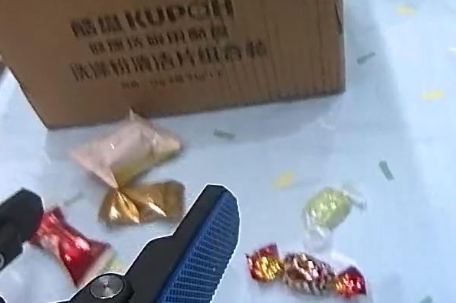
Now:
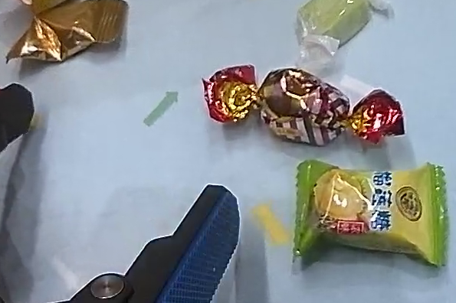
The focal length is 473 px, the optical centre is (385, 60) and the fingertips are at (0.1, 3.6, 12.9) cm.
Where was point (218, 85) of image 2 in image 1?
[255, 258]
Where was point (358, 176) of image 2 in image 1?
out of view
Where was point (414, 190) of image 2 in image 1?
out of view
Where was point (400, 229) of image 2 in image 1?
out of view
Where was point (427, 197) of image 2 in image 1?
out of view
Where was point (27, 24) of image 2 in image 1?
[105, 187]
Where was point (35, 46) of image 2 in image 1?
[118, 211]
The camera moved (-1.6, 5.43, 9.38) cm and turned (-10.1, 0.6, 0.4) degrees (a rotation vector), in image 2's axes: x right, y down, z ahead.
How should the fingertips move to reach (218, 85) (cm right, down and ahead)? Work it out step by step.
In image 1: (255, 258)
Lens distortion: too large to triangulate
Depth by eye ≈ 14.2 cm
Right of the camera ≈ -5.2 cm
Down from the camera ≈ 0.8 cm
From the fingertips = (right, down, depth) - fingertips = (-5.2, 0.8, 14.2) - (0.1, 3.6, 12.9) = (-5.3, -2.8, 1.3) cm
Between the fingers? no
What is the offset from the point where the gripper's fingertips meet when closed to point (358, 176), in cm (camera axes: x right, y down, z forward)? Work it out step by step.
In image 1: out of view, so can't triangulate
Depth by eye ≈ 12.4 cm
Right of the camera = (x - centre x) * depth / focal length = (358 - 385) * 12.4 / 473 = -0.7 cm
Down from the camera = (y - centre y) * depth / focal length = (176 - 60) * 12.4 / 473 = 3.0 cm
From the fingertips = (right, down, depth) - fingertips = (-0.7, 3.0, 12.4) - (0.1, 3.6, 12.9) = (-0.8, -0.6, -0.5) cm
Between the fingers? yes
